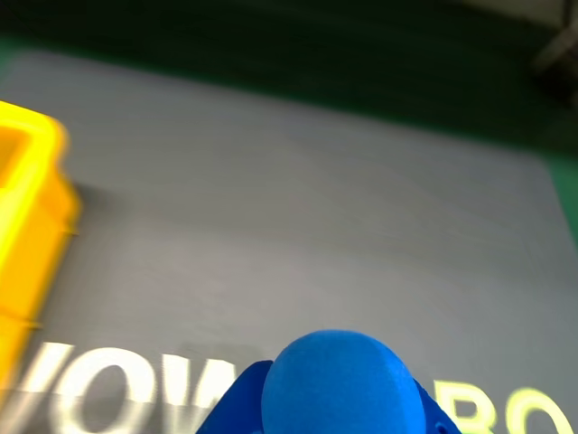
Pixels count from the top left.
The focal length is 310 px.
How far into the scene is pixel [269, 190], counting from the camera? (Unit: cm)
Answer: 22.3
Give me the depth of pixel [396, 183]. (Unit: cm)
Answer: 25.0
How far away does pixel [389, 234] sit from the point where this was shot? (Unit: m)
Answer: 0.227
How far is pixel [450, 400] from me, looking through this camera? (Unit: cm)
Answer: 18.1
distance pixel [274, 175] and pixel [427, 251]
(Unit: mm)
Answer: 124
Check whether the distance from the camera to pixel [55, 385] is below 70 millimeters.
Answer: nope
